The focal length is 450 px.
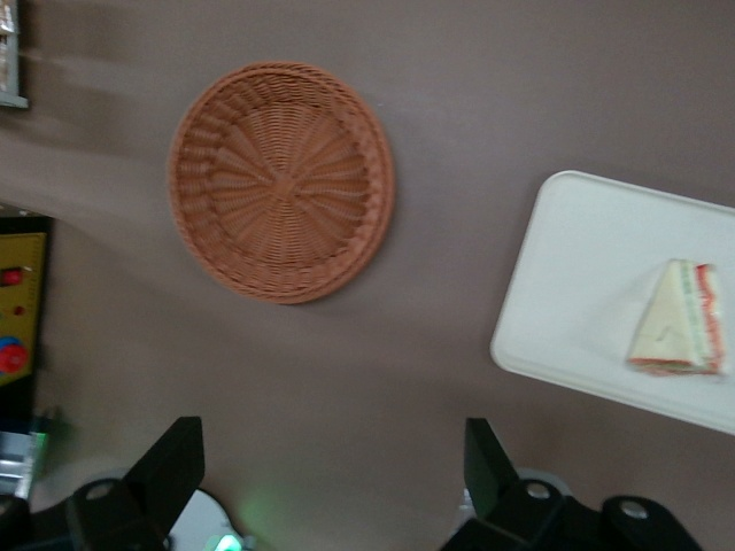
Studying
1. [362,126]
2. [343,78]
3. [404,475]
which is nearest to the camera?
[362,126]

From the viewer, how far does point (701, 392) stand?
1.845 ft

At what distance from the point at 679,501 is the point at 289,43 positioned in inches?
31.15

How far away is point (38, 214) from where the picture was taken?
65.1cm

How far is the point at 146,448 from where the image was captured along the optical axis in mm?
703

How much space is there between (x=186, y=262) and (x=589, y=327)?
55.9cm

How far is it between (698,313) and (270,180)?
0.57m

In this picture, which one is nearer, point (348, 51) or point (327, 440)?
point (348, 51)

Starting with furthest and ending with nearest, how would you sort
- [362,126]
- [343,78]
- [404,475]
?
[404,475], [343,78], [362,126]

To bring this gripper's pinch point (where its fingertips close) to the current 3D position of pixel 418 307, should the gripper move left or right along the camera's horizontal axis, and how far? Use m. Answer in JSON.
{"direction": "right", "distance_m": 0.077}

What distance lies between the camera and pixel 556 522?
9.4cm

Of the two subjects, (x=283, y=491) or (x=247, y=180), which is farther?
(x=283, y=491)

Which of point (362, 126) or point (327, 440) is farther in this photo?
point (327, 440)

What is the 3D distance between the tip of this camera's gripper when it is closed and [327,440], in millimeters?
525

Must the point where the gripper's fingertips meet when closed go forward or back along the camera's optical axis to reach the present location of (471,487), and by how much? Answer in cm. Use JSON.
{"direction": "back", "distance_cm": 2.7}

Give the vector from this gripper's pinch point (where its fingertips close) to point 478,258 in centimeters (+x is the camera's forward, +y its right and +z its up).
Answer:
(41.7, 15.2, 8.2)

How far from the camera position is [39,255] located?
0.65m

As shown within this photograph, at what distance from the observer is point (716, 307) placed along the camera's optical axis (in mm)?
544

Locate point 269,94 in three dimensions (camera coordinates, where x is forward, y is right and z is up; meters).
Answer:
(0.560, -0.128, 0.236)

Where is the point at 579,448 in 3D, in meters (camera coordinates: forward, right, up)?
(0.599, 0.282, -0.226)

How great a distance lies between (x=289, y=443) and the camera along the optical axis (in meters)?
0.66

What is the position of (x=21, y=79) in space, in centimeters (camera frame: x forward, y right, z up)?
(63.4, -49.9, 28.8)

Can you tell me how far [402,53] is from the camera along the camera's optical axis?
1.820 ft

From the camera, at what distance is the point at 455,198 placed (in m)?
0.57

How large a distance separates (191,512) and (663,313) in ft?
2.32

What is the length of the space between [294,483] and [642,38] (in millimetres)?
747

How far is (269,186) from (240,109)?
0.338 feet
